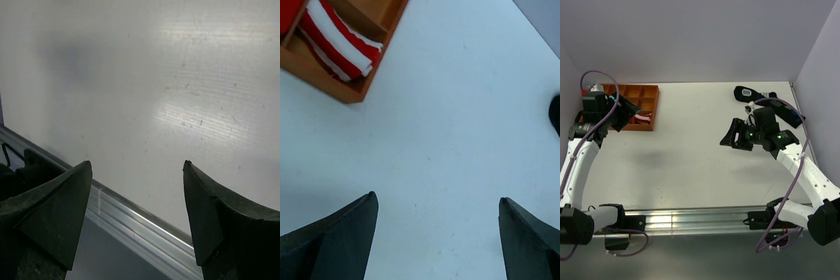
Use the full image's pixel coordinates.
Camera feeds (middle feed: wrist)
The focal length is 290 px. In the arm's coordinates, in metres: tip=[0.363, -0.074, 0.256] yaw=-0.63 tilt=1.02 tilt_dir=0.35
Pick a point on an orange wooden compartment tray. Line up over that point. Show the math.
Orange wooden compartment tray: pixel (355, 93)
Going straight down, the gripper lands at: (302, 166)
Gap right in the picture ≈ 0.042 m
Gap up in the picture ≈ 0.082 m
Picture right, in the arm's axes = (cos(yaw), sin(yaw)) = (cos(-0.63), sin(-0.63)) = (0.808, -0.589)
Picture up, in the arm's axes = (-sin(yaw), cos(yaw)) = (0.589, 0.808)
Move = gap right × picture right + gap up × picture up = 0.042 × (0.808, -0.589) + 0.082 × (0.589, 0.808) = (0.082, 0.042) m
New position = tip + move = (0.363, -0.074) + (0.082, 0.042) = (0.445, -0.032) m
Length of the move = √(0.082² + 0.042²) = 0.092 m
Lined up to begin with (within 0.02 m)? 0.092 ≥ 0.02, so no
